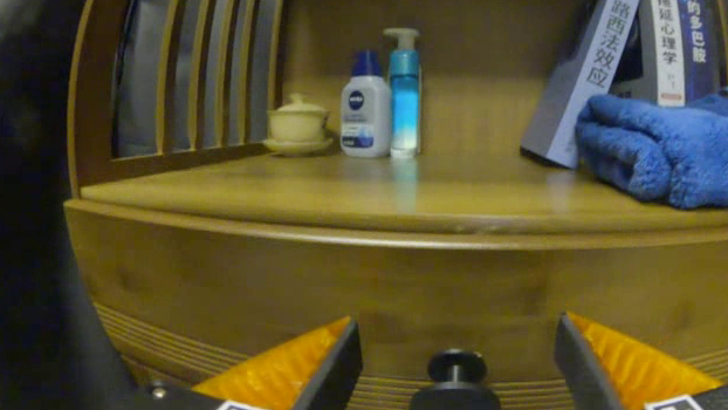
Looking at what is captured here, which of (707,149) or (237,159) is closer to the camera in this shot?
(707,149)

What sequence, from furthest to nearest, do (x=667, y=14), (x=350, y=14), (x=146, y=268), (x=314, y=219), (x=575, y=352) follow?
(x=350, y=14), (x=667, y=14), (x=146, y=268), (x=314, y=219), (x=575, y=352)

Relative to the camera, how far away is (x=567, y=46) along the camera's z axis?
0.388 metres

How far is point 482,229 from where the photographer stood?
158 mm

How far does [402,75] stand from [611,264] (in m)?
0.351

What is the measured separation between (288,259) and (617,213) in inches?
6.01

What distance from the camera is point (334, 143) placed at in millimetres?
517

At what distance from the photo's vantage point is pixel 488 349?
0.518ft

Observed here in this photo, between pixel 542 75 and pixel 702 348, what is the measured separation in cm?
43.8

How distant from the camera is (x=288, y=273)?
17.1cm

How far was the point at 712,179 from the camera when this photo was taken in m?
0.127

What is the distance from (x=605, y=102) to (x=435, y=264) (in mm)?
204

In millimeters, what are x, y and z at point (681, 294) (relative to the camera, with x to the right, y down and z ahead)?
(143, 53, 129)

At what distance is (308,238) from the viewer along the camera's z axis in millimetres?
165

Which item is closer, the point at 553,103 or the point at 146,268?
the point at 146,268

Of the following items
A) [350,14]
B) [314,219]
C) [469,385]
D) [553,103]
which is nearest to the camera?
[469,385]

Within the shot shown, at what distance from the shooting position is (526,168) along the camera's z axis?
1.088 ft

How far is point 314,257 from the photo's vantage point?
0.543ft

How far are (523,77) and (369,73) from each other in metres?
0.213

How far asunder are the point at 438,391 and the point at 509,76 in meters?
0.462

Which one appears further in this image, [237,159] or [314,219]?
[237,159]

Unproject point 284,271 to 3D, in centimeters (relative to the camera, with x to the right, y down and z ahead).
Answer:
(-3.7, 3.4, 17.1)

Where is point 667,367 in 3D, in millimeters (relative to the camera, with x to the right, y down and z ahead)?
(85, 60, 78)
